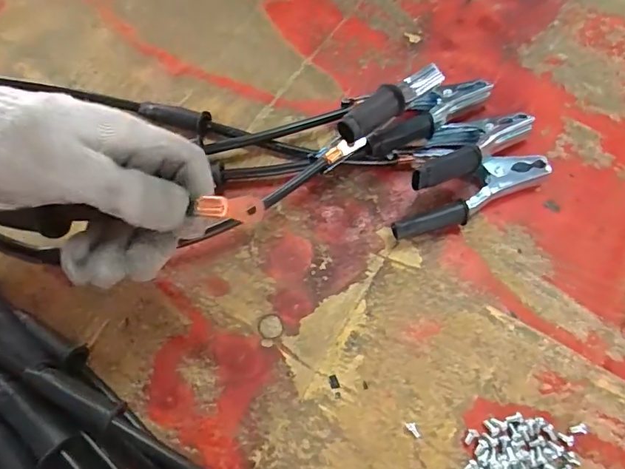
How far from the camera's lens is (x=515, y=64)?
460mm

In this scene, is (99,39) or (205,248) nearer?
(205,248)

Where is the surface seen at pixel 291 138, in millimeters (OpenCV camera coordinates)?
(-18, -86, 412)

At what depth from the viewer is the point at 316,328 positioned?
1.142 feet

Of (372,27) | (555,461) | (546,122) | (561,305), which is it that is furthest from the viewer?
(372,27)

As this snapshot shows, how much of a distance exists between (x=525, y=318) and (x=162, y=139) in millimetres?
292

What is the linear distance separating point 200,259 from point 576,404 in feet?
0.993

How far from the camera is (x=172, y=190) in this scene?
247mm

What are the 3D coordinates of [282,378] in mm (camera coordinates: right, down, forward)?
(-21, 104, 333)

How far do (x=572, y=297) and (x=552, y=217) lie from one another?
72 millimetres

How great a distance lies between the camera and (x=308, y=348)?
342 millimetres

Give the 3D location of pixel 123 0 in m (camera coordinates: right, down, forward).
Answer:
(-0.194, -0.241, 0.481)

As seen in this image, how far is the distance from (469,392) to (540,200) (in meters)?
0.180

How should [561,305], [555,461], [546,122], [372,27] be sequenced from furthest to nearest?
1. [372,27]
2. [546,122]
3. [561,305]
4. [555,461]

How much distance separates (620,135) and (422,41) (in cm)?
21.3

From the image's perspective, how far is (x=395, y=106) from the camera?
1.089 ft

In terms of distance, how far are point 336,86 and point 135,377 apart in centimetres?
30.7

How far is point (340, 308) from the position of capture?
0.354 metres

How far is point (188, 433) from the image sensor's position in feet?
1.040

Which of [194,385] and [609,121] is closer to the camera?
[194,385]

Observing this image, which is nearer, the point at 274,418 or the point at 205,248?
the point at 274,418

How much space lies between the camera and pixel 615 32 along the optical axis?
1.565 feet

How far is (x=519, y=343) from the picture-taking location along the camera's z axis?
343mm
